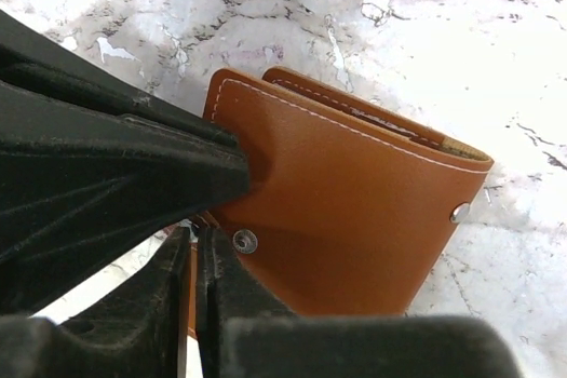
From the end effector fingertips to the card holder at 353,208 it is 2 inches.
